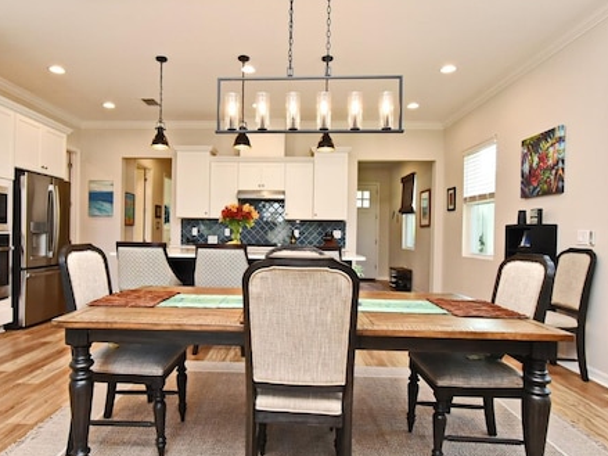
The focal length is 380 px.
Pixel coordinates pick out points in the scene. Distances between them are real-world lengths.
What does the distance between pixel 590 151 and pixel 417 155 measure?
10.2 ft

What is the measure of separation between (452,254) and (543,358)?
4345 millimetres

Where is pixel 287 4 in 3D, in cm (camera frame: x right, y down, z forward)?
(-14, -166, 288)

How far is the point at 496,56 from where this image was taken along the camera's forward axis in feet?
12.6

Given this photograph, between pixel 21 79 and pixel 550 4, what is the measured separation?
5.24 meters

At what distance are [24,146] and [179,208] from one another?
219 cm

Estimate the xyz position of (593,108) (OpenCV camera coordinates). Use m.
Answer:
(2.17, -0.90, 3.10)

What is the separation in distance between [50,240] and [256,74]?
2982mm

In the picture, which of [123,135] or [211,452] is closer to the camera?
[211,452]

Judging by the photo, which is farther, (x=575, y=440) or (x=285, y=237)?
(x=285, y=237)

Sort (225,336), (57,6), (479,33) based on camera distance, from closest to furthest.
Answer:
(225,336) → (57,6) → (479,33)

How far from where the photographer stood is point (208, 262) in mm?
3127

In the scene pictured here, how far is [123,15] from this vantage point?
2.98m

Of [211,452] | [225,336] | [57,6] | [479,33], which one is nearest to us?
[225,336]

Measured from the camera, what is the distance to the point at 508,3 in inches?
117

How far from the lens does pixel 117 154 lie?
588cm

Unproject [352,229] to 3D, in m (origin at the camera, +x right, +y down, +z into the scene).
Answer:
(0.73, 0.03, 6.02)

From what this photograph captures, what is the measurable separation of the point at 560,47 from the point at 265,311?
3668 millimetres

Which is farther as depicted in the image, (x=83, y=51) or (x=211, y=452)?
(x=83, y=51)

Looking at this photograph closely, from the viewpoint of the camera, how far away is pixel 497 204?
4490 millimetres

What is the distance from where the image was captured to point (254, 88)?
4.59m

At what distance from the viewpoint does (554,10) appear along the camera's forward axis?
10.0ft

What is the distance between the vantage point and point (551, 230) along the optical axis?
3.51 metres
